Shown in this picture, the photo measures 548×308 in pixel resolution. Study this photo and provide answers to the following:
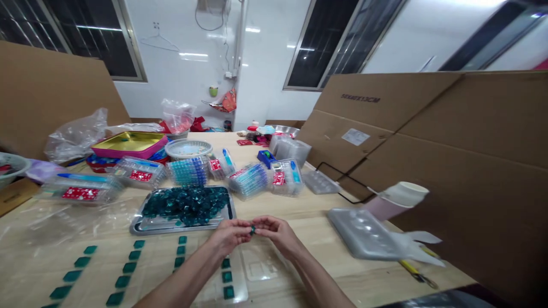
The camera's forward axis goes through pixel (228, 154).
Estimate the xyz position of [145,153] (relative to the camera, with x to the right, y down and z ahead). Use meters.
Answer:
(-0.373, -0.004, 0.600)

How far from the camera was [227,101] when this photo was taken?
64.44 inches

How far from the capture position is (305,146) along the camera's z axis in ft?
2.13

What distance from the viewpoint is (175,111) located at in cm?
86.5

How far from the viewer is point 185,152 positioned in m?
0.70

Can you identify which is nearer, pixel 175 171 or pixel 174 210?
pixel 174 210

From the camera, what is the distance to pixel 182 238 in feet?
1.19

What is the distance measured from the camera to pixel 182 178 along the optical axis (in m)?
0.54

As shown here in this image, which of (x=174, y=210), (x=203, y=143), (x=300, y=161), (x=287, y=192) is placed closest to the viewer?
(x=174, y=210)

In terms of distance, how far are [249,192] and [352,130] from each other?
1.762 ft

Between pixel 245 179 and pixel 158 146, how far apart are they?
486 mm

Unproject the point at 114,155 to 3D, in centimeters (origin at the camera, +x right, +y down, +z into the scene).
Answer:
(-51.3, 1.1, 60.2)

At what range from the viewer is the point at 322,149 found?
68.6cm

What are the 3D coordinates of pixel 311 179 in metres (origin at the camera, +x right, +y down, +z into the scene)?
(0.396, 0.161, 0.633)

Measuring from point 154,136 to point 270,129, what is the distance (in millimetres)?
752

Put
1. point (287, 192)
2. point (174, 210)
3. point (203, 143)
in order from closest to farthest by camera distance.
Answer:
1. point (174, 210)
2. point (287, 192)
3. point (203, 143)

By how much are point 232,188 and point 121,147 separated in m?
0.72

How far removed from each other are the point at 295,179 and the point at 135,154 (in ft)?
2.21

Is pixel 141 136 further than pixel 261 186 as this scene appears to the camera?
Yes

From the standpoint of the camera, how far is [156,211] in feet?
1.44

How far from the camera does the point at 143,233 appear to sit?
38.2cm

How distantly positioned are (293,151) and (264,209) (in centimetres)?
38.0

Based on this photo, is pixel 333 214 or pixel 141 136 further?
pixel 141 136
